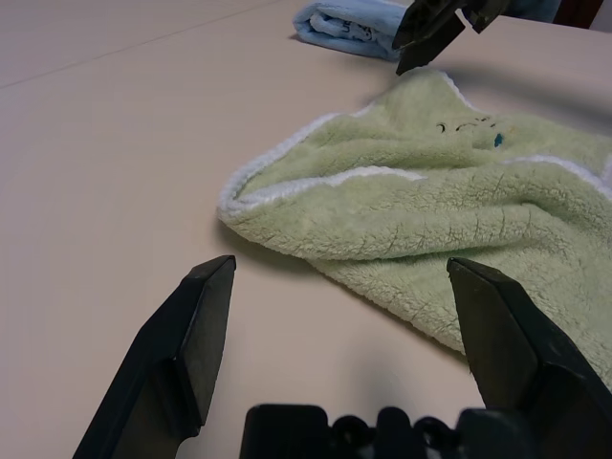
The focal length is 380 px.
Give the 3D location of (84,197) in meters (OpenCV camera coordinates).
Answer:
(-0.145, -0.022, 0.246)

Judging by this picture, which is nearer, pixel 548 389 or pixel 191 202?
pixel 548 389

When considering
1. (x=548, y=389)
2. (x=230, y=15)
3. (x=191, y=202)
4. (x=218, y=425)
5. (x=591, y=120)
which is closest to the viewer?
(x=548, y=389)

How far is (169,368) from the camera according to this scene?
75 mm

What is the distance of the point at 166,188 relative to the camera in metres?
0.256

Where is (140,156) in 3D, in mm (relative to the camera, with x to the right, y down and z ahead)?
(-123, -56, 280)

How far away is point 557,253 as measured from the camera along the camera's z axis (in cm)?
19.6

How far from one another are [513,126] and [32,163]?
0.372 meters

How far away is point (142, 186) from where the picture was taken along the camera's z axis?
256 mm

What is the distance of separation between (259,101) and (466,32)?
35.6 centimetres

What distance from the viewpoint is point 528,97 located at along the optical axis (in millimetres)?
390

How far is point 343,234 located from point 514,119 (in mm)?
222

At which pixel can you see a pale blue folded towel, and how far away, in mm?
(348, 24), 454 mm

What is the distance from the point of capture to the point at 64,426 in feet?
0.495

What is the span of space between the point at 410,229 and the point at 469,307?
3.51 inches

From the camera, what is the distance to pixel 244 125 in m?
0.317

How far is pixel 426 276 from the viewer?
194 mm

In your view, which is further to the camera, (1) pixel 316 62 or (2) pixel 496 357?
(1) pixel 316 62
